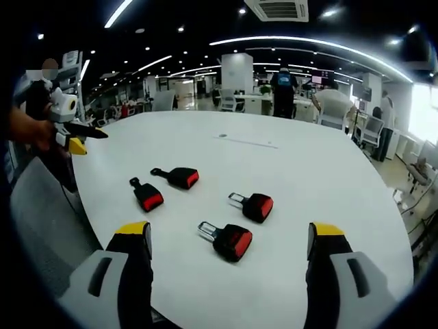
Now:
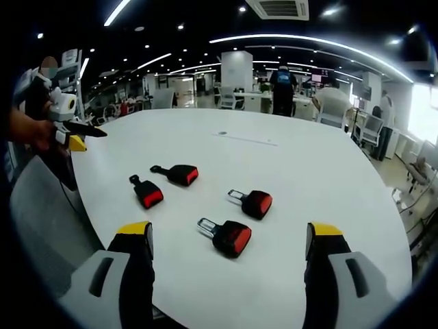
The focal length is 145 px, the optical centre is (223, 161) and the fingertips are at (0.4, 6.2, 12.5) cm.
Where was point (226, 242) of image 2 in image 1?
[227, 245]
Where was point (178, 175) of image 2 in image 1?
[178, 178]
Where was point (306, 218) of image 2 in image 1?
[308, 221]
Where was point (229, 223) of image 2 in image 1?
[230, 226]
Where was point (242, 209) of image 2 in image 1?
[243, 212]
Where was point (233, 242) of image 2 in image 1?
[234, 247]
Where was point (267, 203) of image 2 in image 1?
[268, 207]
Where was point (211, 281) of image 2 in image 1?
[211, 285]
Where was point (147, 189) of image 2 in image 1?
[147, 192]
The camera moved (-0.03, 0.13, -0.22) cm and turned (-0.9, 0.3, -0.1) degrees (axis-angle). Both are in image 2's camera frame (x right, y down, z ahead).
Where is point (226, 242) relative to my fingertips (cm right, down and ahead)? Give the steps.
In image 1: (227, 245)
Lens distortion: too large to triangulate
Depth by eye ≈ 19.0 cm
Right of the camera ≈ 0.5 cm
Down from the camera ≈ 11.8 cm
From the fingertips = (right, down, depth) - fingertips = (0.5, 11.8, 19.0) - (0.4, 6.2, 12.5) = (0.1, 5.6, 6.5) cm
If I closed now, would that point be between the fingertips? no
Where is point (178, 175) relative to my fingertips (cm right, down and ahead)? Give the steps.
In image 1: (178, 178)
Lens distortion: small
With the camera's turn undone = (178, 178) rotated by (0.9, -0.3, 0.1) degrees = (177, 176)
Shift in x = 177 - 178 = -1 px, too small to triangulate
Depth by eye ≈ 33.8 cm
Right of the camera ≈ -10.9 cm
Down from the camera ≈ 3.4 cm
From the fingertips = (right, down, depth) - fingertips = (-10.9, 3.4, 33.8) - (0.4, 6.2, 12.5) = (-11.3, -2.8, 21.3) cm
If I closed now, would that point be between the fingertips? no
